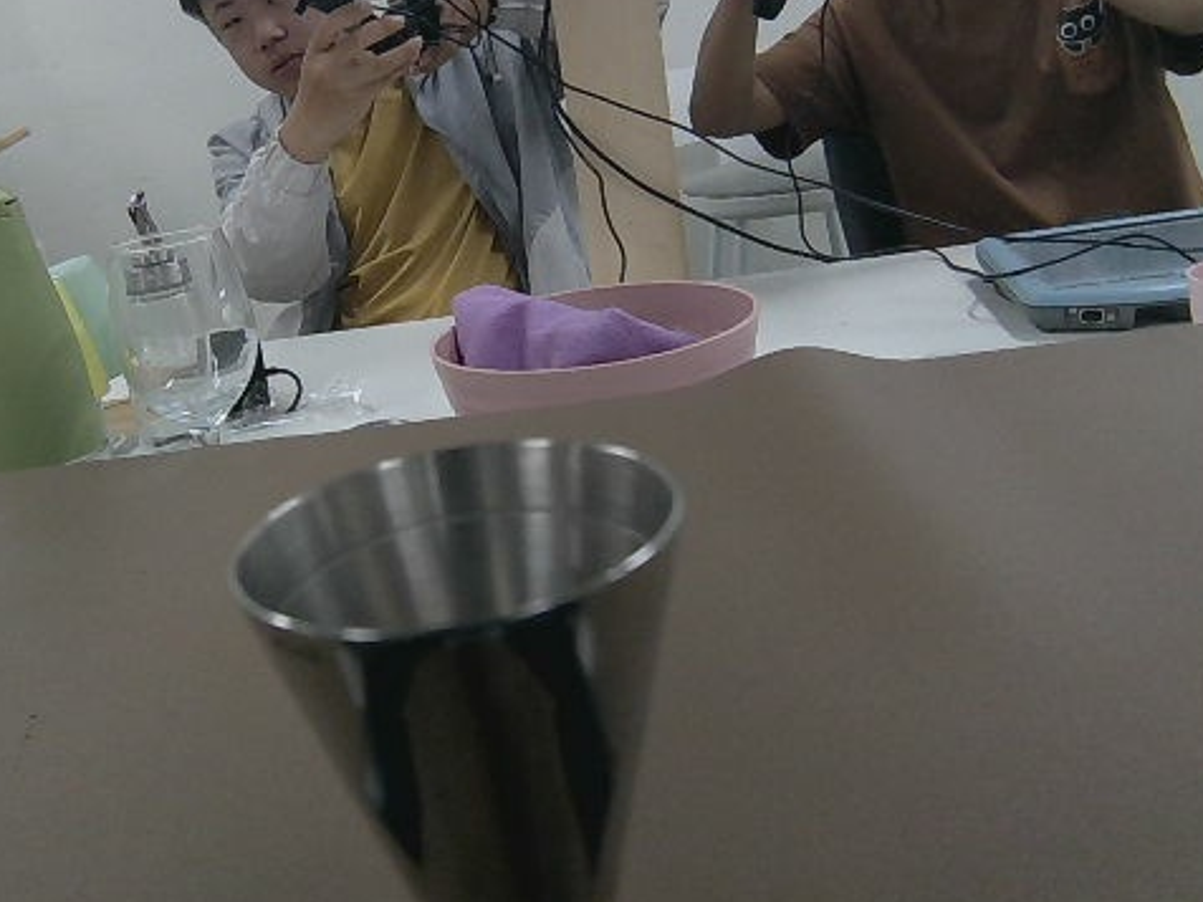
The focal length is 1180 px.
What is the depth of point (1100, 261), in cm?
91.3
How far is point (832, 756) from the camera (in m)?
0.26
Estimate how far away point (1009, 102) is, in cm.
144.1
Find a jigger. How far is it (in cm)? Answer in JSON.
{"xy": [466, 678], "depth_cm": 10.4}
